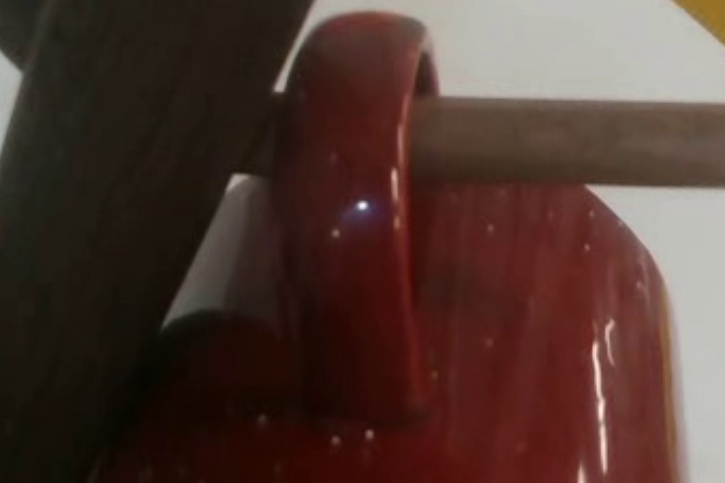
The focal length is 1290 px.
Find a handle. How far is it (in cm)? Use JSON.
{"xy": [338, 187], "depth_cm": 13.7}
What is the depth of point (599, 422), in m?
0.159
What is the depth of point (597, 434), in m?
0.157
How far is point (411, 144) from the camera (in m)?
0.141
